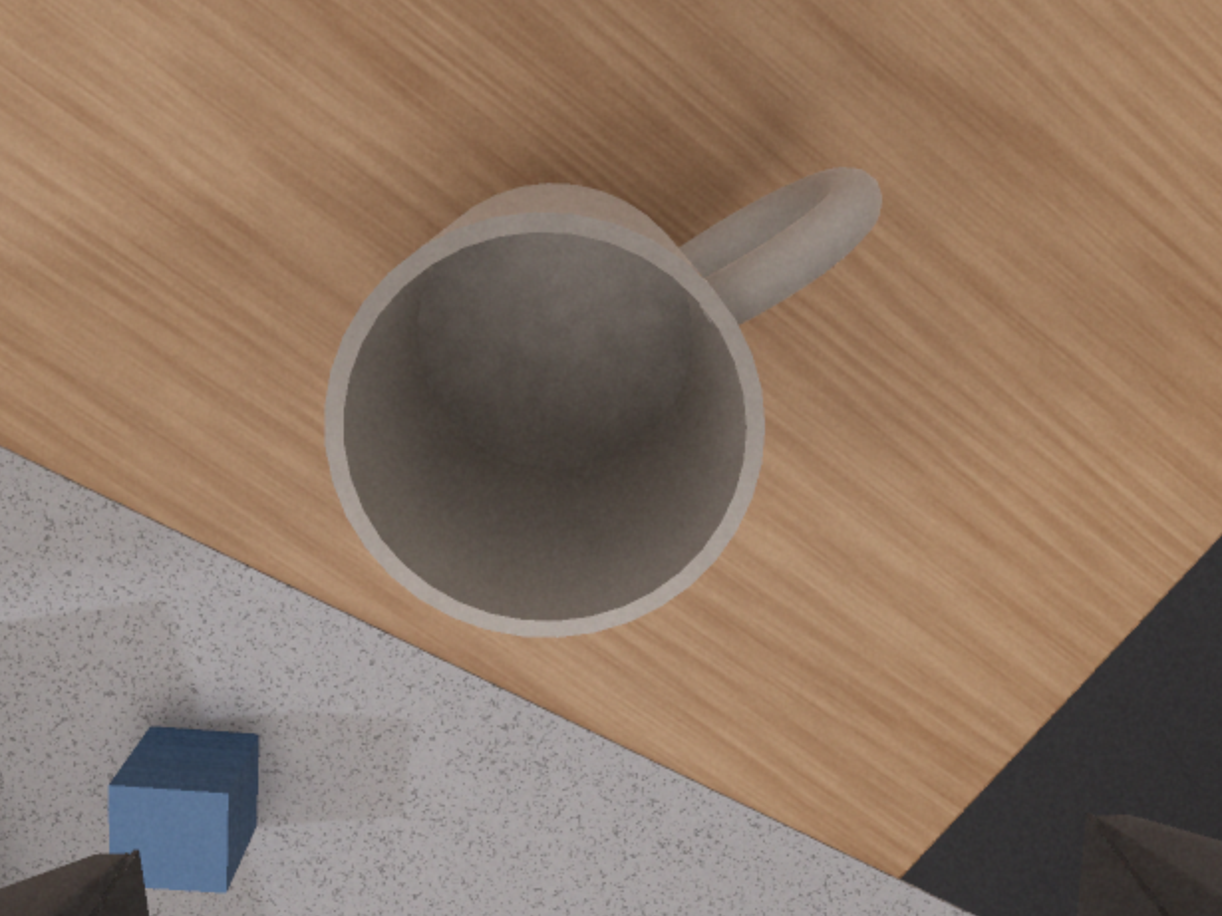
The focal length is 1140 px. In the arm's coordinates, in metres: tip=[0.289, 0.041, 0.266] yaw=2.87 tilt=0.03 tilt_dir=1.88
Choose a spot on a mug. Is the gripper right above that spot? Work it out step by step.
Mug: pixel (569, 398)
Where the gripper would land: (593, 437)
Gap right in the image ≈ -0.005 m
Gap up in the image ≈ 0.010 m
Image right, in the arm's axes = (cos(yaw), sin(yaw)) = (cos(2.87), sin(2.87)) = (-0.963, 0.268)
Image up, in the arm's axes = (-sin(yaw), cos(yaw)) = (-0.268, -0.963)
Move = gap right × image right + gap up × image up = -0.005 × (-0.963, 0.268) + 0.010 × (-0.268, -0.963) = (0.002, -0.011) m
Target = tip + move = (0.289, 0.041) + (0.002, -0.011) = (0.291, 0.030) m
Distance to move = √(0.002² + (-0.011)²) = 0.011 m
Lined up (within 0.02 m)? 0.011 < 0.02, so yes
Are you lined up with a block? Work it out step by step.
Block: pixel (187, 805)
Where the gripper would land: (593, 437)
Gap right in the image ≈ -0.099 m
Gap up in the image ≈ -0.081 m
Image right, in the arm's axes = (cos(yaw), sin(yaw)) = (cos(2.87), sin(2.87)) = (-0.963, 0.268)
Image up, in the arm's axes = (-sin(yaw), cos(yaw)) = (-0.268, -0.963)
Move = gap right × image right + gap up × image up = -0.099 × (-0.963, 0.268) + (-0.081) × (-0.268, -0.963) = (0.117, 0.051) m
Target = tip + move = (0.289, 0.041) + (0.117, 0.051) = (0.406, 0.092) m
Distance to move = √(0.117² + 0.051²) = 0.128 m
Lined up (within 0.02 m)? 0.128 ≥ 0.02, so no
